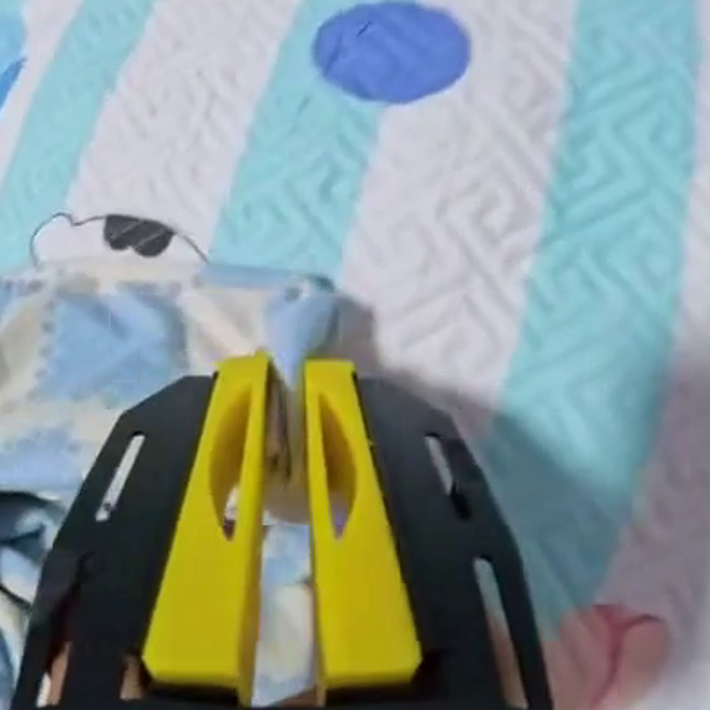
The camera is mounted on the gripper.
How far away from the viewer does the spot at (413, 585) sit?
The camera is 2.7 in from the spot at (413, 585).

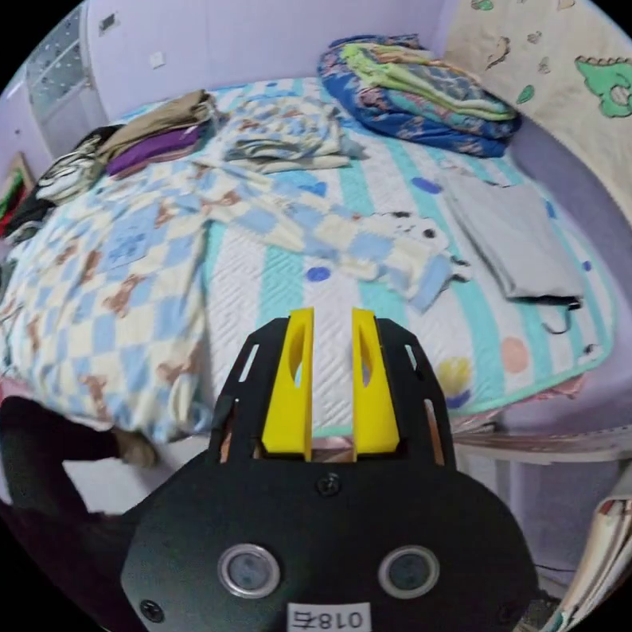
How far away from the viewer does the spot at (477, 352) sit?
The camera is 10.6 in from the spot at (477, 352).

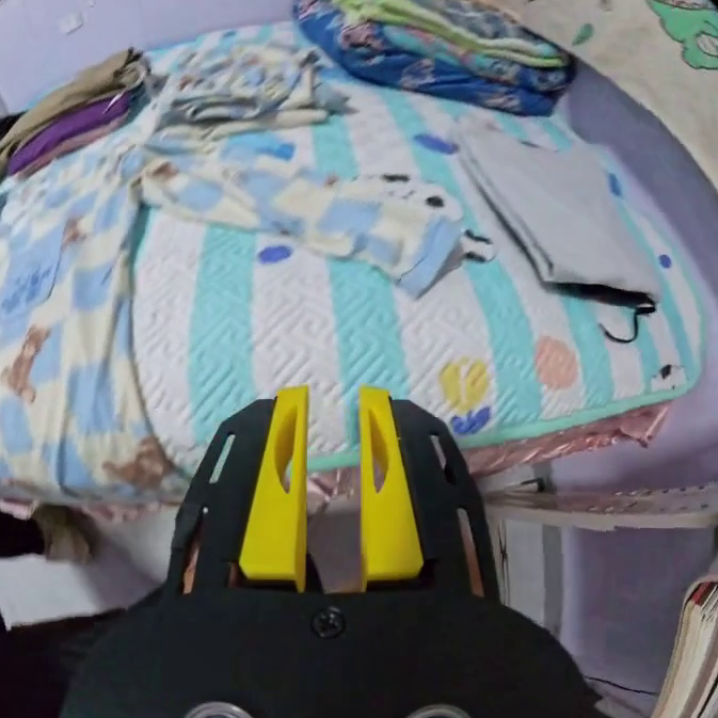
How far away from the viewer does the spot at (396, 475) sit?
The camera is 3.1 in from the spot at (396, 475).

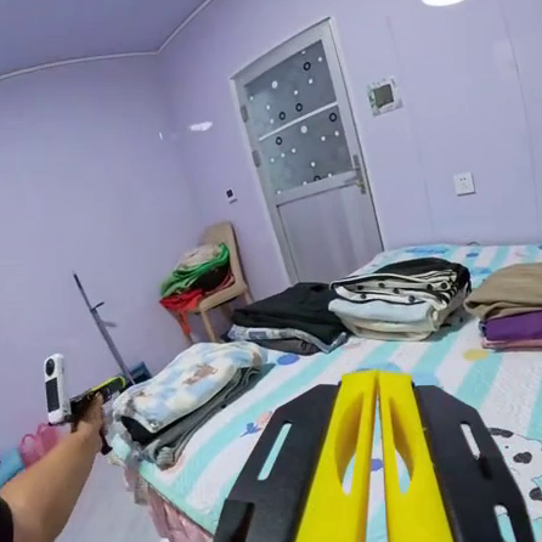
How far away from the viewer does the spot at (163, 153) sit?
The camera is 116.5 in from the spot at (163, 153).

